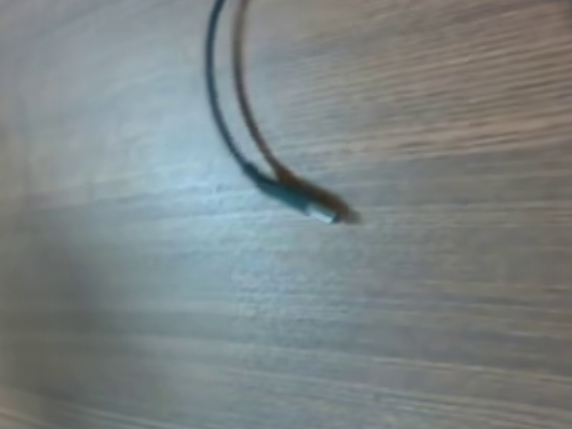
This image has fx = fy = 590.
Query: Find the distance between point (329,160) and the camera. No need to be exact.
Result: 0.27 m.
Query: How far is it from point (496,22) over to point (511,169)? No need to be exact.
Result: 0.06 m.
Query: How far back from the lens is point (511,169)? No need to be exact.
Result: 0.23 m.
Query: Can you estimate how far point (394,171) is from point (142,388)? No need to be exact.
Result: 0.18 m.
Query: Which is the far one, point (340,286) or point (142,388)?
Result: Point (142,388).
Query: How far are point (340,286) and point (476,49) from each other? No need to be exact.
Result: 0.11 m.
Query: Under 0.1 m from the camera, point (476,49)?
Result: No.
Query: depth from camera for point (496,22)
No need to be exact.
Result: 0.24 m.
